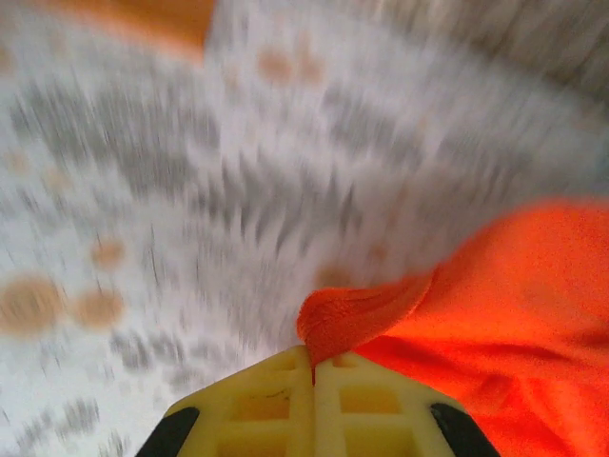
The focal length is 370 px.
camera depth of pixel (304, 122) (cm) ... 37.1
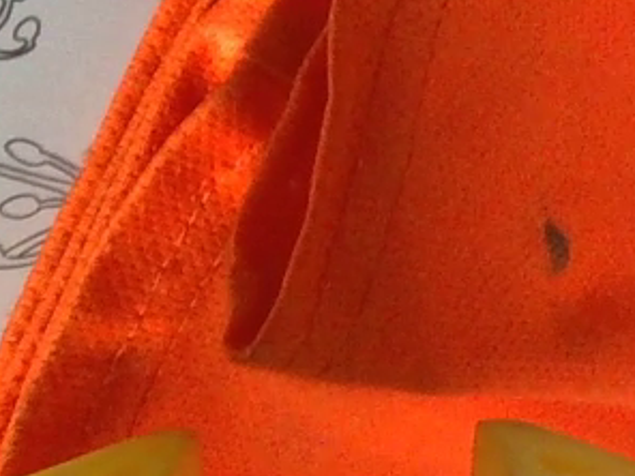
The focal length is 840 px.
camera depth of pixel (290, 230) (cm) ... 10.5
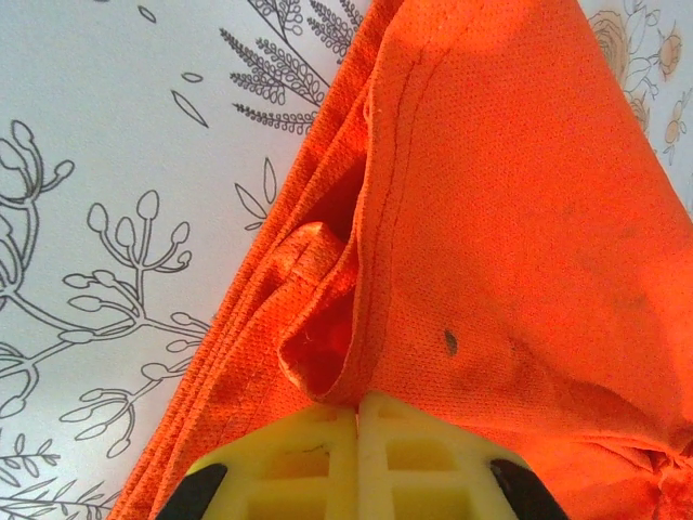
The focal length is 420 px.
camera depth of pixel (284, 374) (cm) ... 10.1
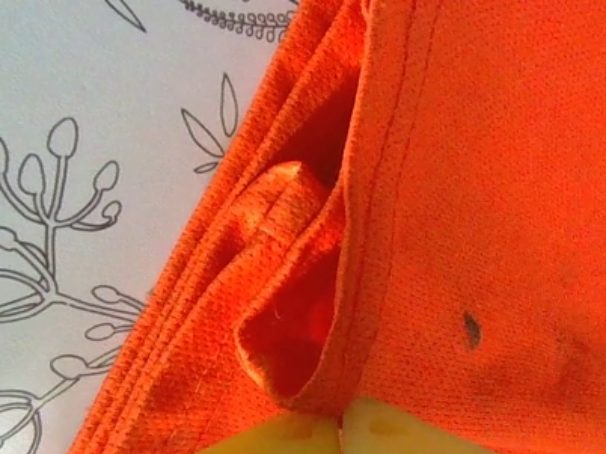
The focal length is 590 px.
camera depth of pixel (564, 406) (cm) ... 15.5
